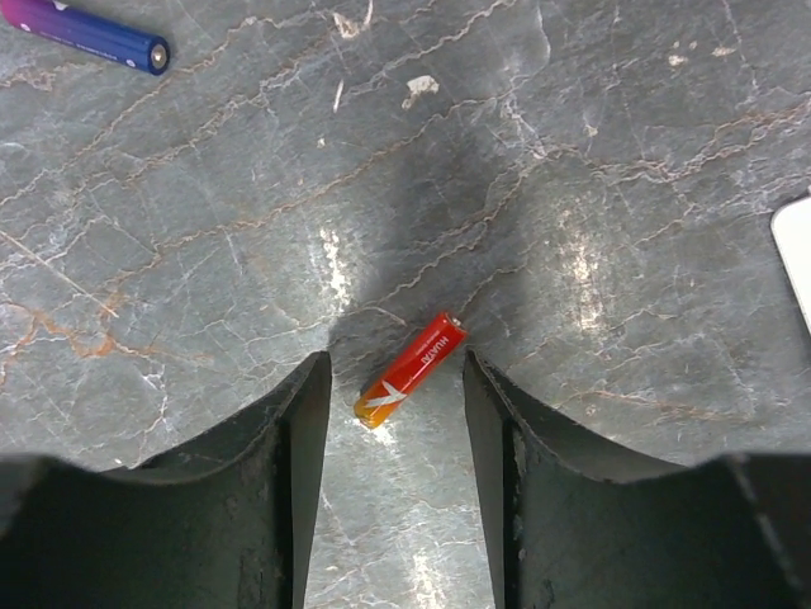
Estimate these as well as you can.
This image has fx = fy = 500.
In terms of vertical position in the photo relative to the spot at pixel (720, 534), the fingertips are further up.
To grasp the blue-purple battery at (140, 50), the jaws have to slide left.
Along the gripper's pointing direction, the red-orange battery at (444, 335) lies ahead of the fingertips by 0.005 m.
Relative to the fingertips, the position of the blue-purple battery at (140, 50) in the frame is higher.
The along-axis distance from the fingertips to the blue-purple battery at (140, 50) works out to 0.055 m.
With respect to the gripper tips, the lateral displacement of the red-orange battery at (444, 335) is 0.014 m right.
